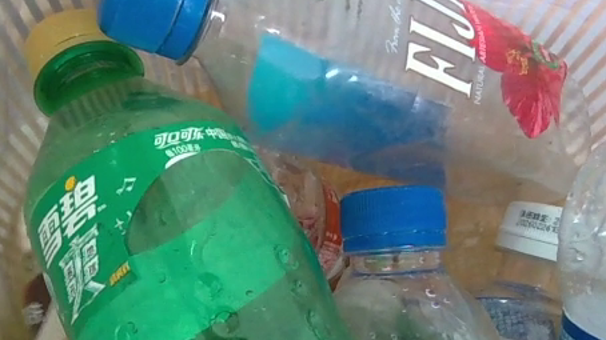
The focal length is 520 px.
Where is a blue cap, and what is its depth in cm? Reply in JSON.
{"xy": [395, 228], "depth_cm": 14.9}
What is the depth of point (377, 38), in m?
0.14
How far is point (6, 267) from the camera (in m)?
0.20
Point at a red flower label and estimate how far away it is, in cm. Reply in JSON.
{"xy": [533, 87], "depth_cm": 15.6}
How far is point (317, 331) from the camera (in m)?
0.11
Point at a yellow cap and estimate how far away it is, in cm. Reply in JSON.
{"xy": [64, 34], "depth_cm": 13.8}
